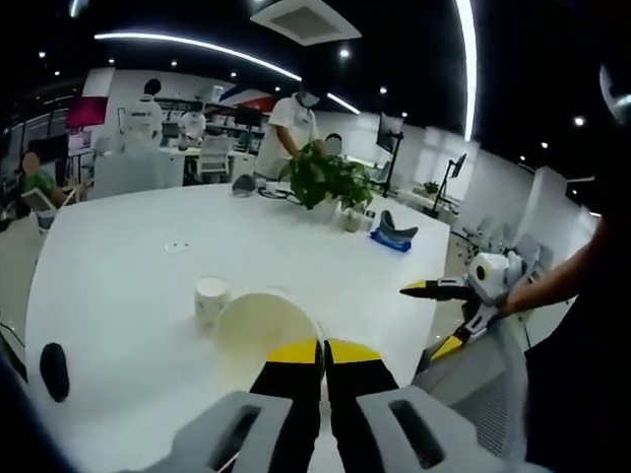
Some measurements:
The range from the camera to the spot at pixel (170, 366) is 215 millimetres.
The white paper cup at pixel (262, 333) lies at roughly 124 millimetres from the camera.
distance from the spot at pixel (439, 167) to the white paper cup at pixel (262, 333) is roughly 5917 millimetres
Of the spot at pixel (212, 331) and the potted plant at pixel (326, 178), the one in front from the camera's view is the spot at pixel (212, 331).
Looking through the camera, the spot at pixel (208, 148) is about 2591 millimetres away.
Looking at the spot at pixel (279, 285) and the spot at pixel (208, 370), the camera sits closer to the spot at pixel (208, 370).
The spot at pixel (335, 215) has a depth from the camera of 1048 millimetres.
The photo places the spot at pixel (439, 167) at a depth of 4713 millimetres.
